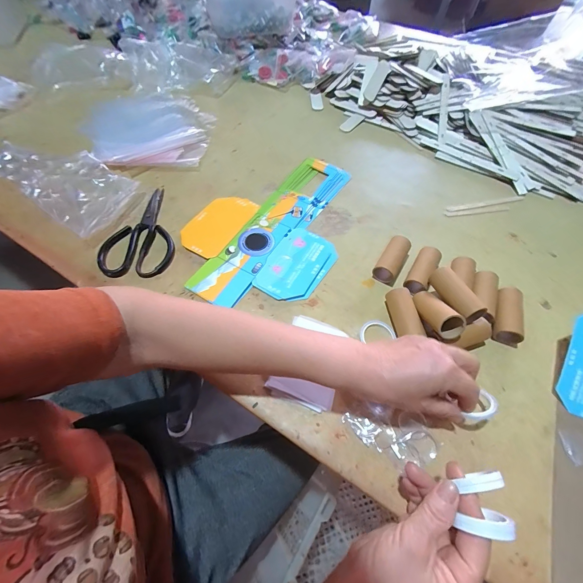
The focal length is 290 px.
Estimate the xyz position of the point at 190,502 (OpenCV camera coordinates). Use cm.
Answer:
(-14.7, 30.8, 42.2)

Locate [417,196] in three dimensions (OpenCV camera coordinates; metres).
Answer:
(0.231, -0.174, 0.529)

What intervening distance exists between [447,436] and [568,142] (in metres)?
0.643

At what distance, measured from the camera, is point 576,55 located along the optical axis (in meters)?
0.582

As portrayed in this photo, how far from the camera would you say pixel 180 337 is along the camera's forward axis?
27.5cm

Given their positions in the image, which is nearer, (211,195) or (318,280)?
(318,280)

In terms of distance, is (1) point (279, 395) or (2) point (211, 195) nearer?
(1) point (279, 395)

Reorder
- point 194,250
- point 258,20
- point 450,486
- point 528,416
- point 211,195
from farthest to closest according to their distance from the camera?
point 258,20, point 211,195, point 194,250, point 528,416, point 450,486

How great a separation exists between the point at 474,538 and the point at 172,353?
11.23 inches

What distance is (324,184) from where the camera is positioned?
54.1 cm

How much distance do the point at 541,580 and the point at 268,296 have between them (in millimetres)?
389

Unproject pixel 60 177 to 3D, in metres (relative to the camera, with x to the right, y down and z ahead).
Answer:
(-0.404, -0.200, 0.506)

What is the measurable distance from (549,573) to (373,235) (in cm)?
42.3

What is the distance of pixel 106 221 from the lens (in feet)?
1.524

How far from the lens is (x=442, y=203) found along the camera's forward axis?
520 millimetres

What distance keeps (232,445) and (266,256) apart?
0.356 meters

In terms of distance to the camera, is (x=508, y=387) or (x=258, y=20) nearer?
(x=508, y=387)

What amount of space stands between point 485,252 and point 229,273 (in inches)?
16.04

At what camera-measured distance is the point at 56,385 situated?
0.248 metres

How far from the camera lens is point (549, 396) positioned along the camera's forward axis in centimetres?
34.7

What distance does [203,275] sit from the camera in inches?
16.56

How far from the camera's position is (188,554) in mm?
393

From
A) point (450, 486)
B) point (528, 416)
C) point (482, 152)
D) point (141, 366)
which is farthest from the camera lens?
point (482, 152)
